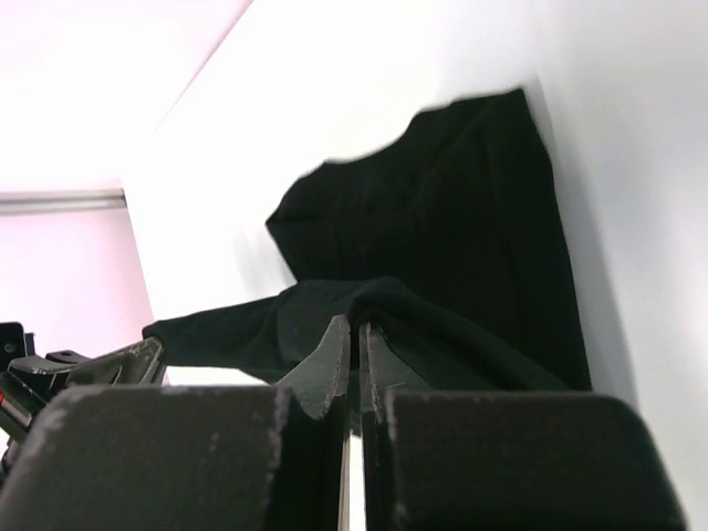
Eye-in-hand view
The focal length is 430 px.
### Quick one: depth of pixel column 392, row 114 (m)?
0.347 m, roughly.

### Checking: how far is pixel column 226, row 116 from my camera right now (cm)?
Estimated at 51.5 cm.

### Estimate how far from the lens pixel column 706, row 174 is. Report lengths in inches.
8.3 in, roughly.

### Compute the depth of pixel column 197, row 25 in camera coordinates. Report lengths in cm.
About 41.7 cm.

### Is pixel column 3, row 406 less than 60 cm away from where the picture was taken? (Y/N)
Y

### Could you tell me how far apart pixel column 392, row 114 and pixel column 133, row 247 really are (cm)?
The distance is about 68.8 cm.

